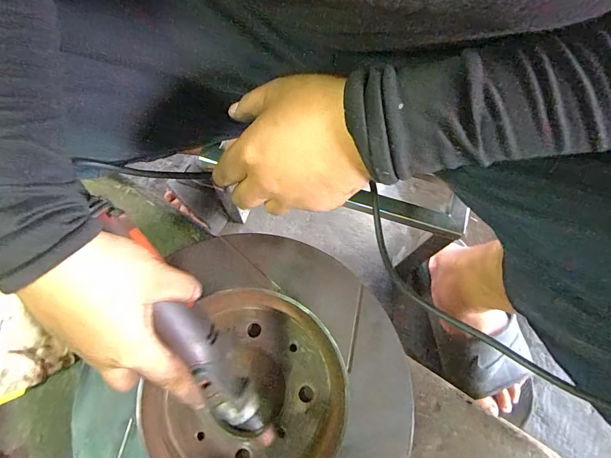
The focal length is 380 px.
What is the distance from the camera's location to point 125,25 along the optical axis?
0.812 feet

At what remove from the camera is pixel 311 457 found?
300 millimetres

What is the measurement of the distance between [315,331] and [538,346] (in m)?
0.413

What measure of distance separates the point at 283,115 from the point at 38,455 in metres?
0.347

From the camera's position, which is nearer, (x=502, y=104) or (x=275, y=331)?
(x=502, y=104)

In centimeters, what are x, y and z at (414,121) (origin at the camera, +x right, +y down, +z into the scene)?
(5.6, -5.6, 19.9)

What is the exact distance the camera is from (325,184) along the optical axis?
24.1 cm

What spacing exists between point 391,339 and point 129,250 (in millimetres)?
212

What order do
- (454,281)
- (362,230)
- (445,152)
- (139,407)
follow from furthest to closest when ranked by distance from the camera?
(362,230) → (454,281) → (139,407) → (445,152)

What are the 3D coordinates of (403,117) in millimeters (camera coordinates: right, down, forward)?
(51, -59, 201)

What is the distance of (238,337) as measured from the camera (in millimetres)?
348

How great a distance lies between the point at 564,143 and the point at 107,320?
0.849 feet

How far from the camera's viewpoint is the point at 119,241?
0.225 meters

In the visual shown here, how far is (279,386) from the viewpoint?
340mm

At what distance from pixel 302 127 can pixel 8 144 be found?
0.536ft

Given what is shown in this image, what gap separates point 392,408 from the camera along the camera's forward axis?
0.993ft

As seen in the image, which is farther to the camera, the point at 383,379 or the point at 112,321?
the point at 383,379

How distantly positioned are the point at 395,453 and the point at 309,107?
0.252m

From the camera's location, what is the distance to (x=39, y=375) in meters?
0.324

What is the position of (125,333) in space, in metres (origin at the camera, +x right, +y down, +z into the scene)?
(-0.104, 0.059, 0.219)

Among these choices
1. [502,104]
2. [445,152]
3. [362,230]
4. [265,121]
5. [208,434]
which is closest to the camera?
[502,104]

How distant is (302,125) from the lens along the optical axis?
223 millimetres
